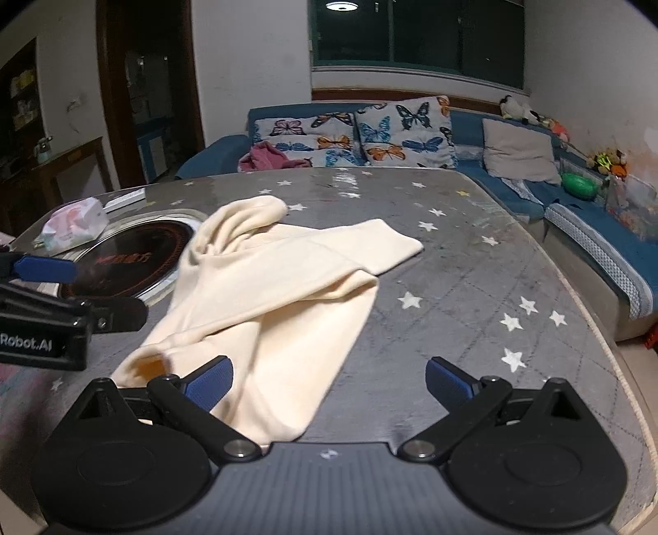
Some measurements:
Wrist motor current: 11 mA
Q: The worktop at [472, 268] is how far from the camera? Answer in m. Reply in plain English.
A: Relative to the camera, the worktop at [472, 268] sits at a depth of 0.31 m.
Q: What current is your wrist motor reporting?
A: My wrist motor is reporting 11 mA.
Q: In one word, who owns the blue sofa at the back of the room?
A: Unknown
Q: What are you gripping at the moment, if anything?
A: Nothing, the jaws are open and empty.
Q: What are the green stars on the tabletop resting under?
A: The stars are mostly white, not green.
